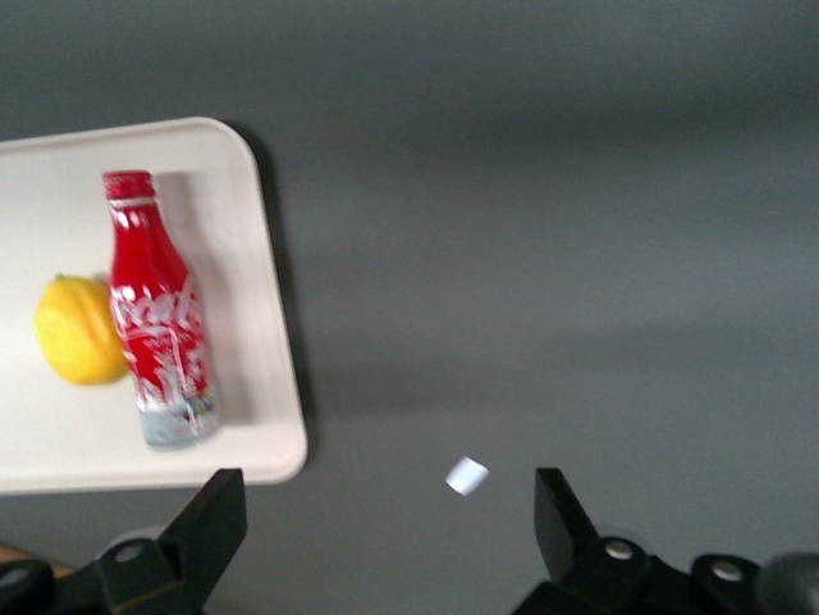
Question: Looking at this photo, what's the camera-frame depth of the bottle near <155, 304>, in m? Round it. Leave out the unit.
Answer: 0.31

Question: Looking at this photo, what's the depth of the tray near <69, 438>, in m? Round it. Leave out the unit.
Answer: 0.39

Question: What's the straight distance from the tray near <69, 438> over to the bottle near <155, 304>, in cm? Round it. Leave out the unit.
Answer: 18

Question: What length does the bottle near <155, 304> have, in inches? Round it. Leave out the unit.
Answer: 7

